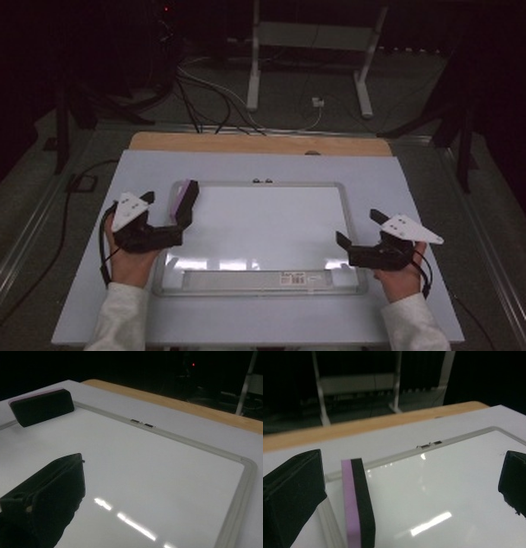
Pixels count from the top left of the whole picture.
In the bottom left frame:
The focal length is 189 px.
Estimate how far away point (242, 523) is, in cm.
21.2
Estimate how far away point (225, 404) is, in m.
1.790
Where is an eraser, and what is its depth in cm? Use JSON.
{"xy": [41, 406], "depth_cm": 37.3}
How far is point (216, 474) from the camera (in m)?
0.267
